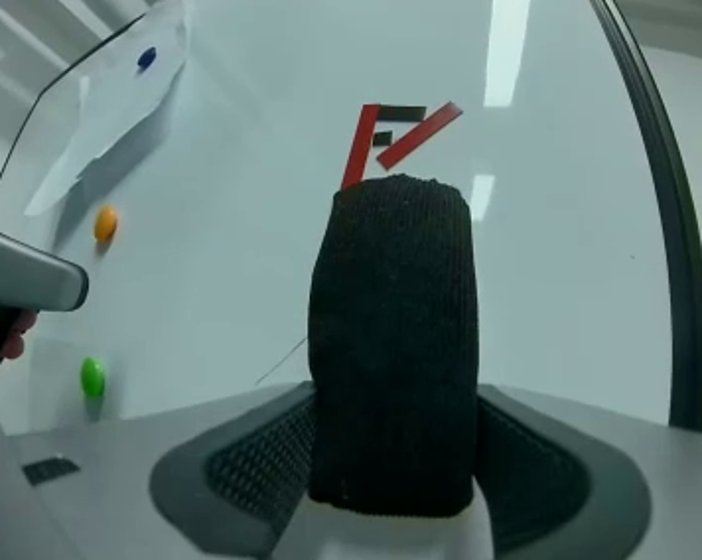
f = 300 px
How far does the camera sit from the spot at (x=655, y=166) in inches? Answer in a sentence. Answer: Looking through the camera, the spot at (x=655, y=166) is about 3.7 inches away.
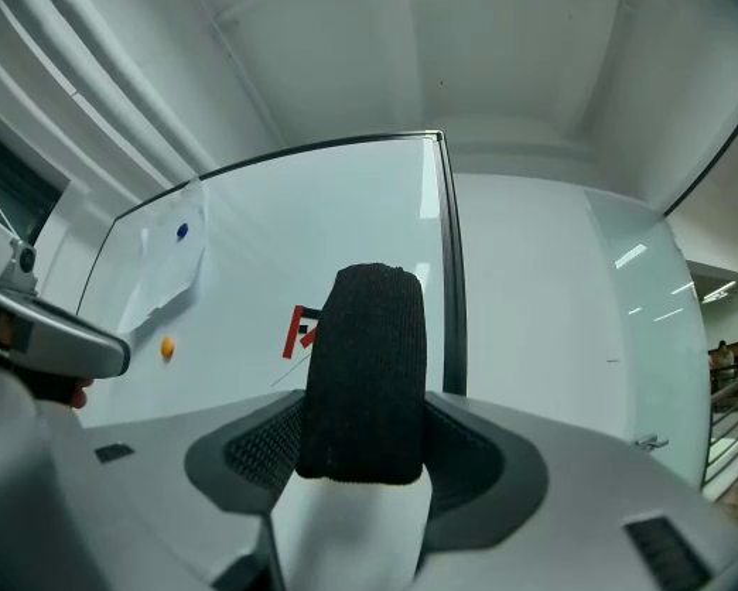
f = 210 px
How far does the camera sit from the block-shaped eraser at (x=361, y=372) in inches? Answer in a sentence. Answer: Looking through the camera, the block-shaped eraser at (x=361, y=372) is about 4.0 inches away.
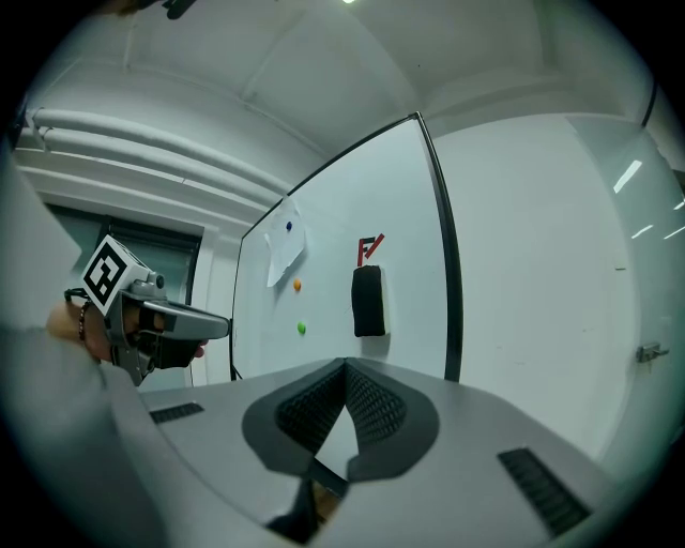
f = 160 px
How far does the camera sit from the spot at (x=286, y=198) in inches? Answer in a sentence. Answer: Looking through the camera, the spot at (x=286, y=198) is about 21.9 inches away.
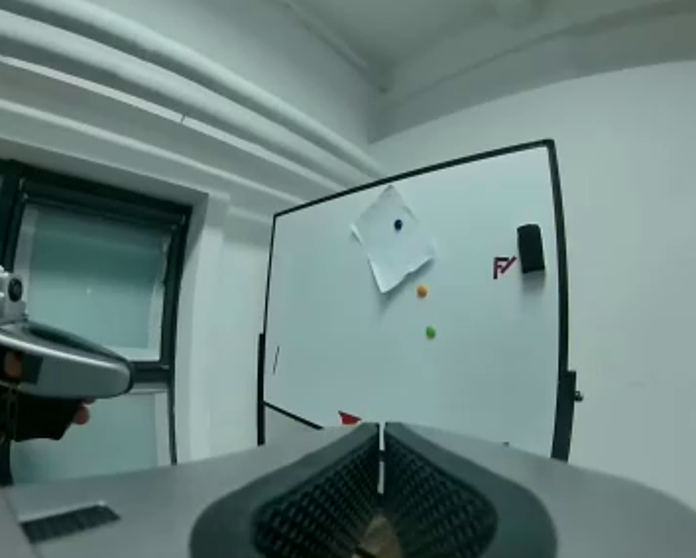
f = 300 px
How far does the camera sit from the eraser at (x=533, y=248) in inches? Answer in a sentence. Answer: Looking through the camera, the eraser at (x=533, y=248) is about 23.6 inches away.
